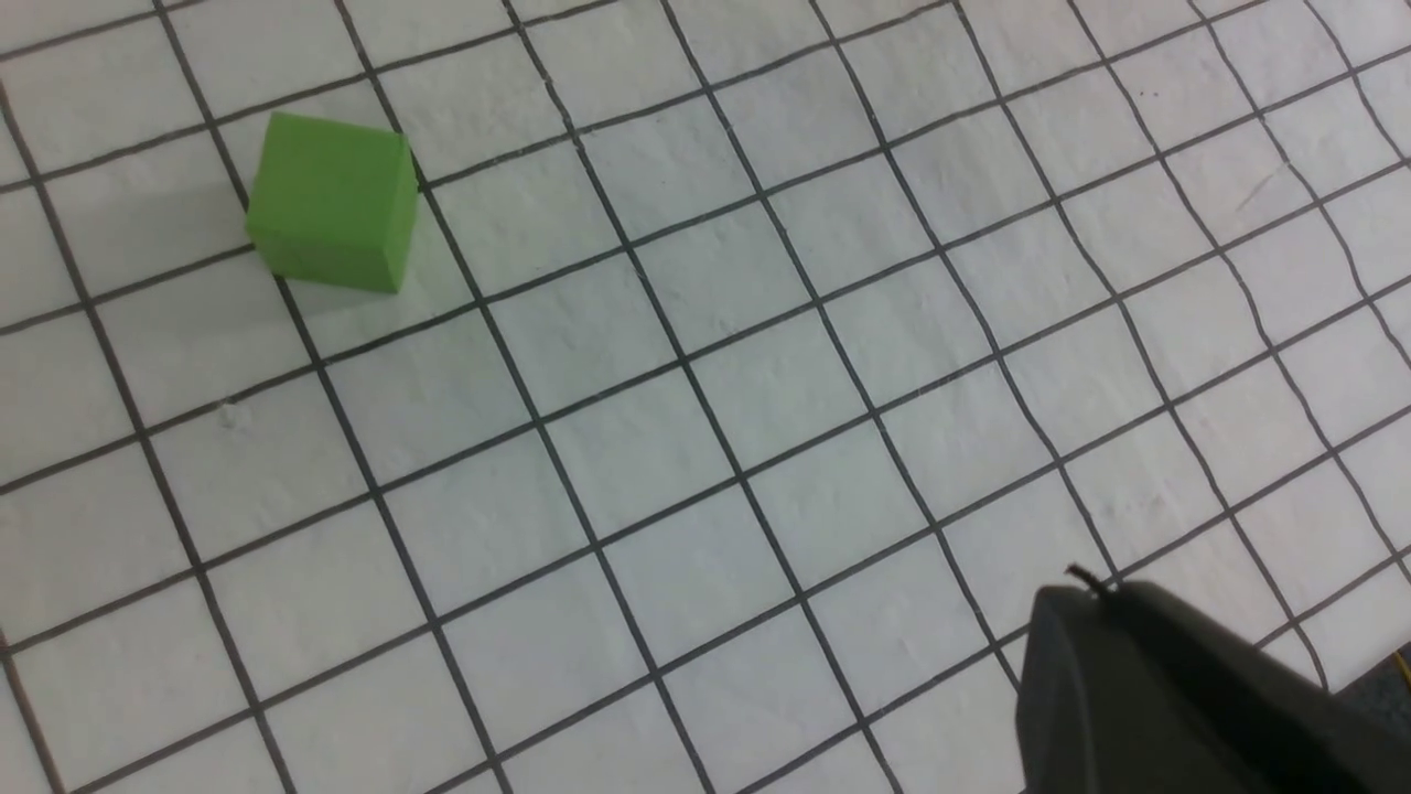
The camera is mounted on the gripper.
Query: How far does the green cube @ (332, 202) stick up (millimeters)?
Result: 34
